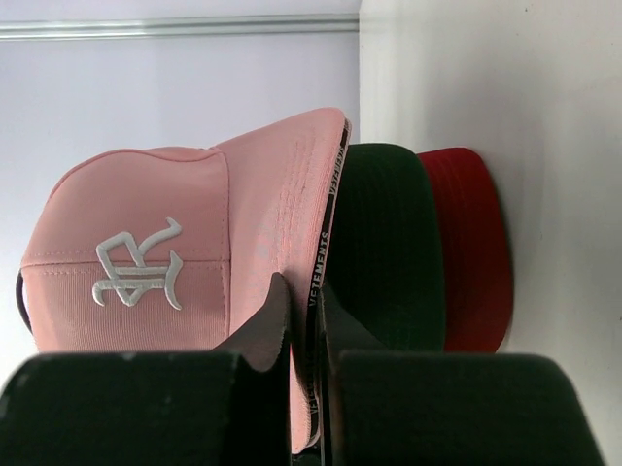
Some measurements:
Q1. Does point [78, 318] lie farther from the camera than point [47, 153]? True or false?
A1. false

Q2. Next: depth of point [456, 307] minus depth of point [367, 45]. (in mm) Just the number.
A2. -454

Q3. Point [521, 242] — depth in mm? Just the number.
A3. 169

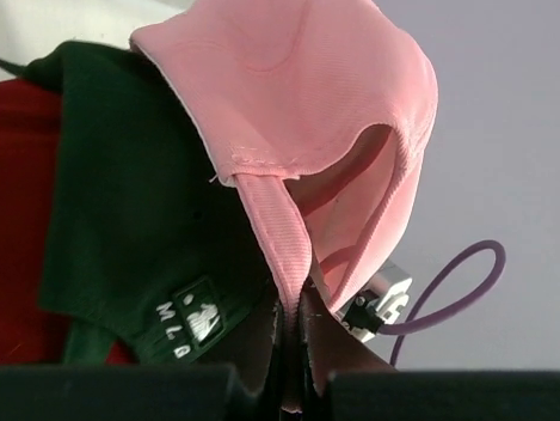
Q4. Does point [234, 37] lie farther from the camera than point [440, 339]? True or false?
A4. false

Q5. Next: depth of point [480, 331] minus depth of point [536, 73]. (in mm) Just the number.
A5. 183

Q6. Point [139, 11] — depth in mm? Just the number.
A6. 560

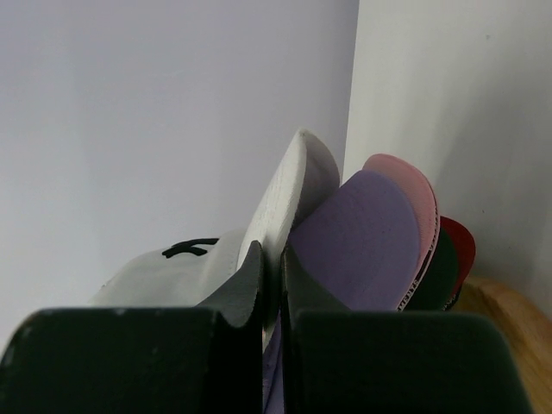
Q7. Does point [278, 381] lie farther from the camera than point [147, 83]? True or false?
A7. false

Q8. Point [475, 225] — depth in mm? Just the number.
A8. 260

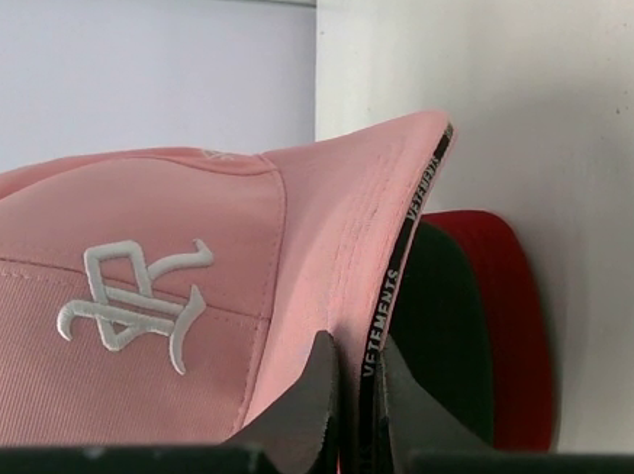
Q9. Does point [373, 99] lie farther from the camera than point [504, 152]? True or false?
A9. true

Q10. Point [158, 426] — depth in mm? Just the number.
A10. 182

